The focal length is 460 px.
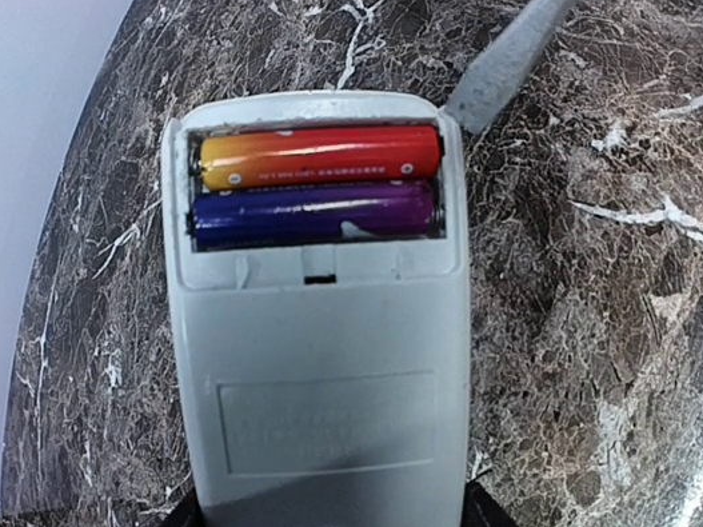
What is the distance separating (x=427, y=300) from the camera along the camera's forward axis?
0.255 ft

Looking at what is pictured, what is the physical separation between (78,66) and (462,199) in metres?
0.56

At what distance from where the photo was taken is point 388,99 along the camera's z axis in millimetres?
78

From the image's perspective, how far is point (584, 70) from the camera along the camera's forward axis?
0.19m

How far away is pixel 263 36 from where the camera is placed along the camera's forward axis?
311 millimetres

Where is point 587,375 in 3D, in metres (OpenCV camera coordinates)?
(0.101, 0.047, 0.174)

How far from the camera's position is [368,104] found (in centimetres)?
7.8

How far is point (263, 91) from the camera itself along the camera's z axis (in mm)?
300

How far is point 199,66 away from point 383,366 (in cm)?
35.2

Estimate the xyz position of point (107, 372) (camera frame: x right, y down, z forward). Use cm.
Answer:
(-20.6, 9.3, 34.2)

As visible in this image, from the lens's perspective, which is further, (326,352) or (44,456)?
(44,456)

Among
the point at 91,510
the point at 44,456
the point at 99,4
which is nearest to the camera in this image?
the point at 91,510

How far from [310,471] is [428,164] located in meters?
0.06

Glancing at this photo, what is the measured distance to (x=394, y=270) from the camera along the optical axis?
0.08 m

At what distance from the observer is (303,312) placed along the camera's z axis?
2.98 inches

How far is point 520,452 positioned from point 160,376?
0.25 metres

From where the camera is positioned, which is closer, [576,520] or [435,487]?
[435,487]

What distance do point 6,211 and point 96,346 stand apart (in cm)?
24.7

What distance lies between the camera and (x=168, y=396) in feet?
0.97

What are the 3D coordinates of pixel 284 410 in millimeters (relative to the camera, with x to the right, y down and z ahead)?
(-11, 25, 76)

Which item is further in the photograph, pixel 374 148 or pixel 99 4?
pixel 99 4

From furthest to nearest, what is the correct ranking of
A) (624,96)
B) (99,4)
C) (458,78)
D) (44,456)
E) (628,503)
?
(99,4) → (44,456) → (458,78) → (624,96) → (628,503)
